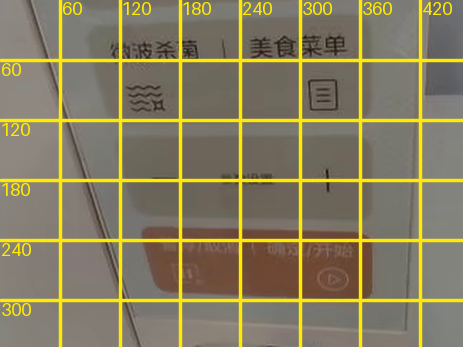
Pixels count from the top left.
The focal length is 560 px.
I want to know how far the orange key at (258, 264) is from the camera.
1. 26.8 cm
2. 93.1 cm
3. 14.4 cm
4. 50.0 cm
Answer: 3
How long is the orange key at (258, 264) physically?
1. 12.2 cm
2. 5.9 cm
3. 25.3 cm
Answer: 2
